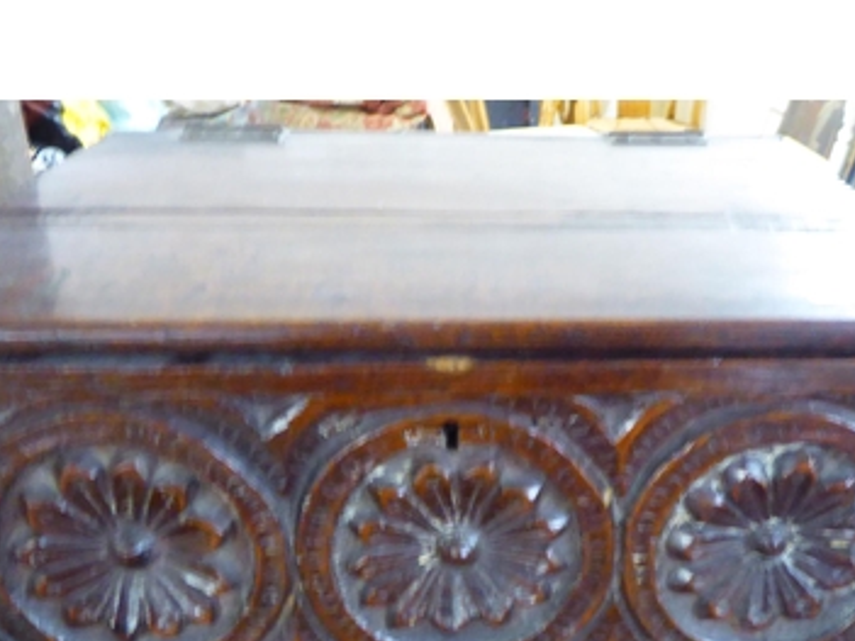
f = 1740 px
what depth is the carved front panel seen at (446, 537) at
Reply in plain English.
897 millimeters or so.
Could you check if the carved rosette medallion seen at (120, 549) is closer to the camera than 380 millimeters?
No
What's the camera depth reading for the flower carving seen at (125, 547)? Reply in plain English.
It's about 889 millimeters away.
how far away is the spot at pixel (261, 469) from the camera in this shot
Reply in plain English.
880 millimeters, roughly.
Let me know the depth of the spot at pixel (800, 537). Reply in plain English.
Looks like 905 millimeters.
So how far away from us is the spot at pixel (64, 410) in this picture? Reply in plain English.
863 millimeters.
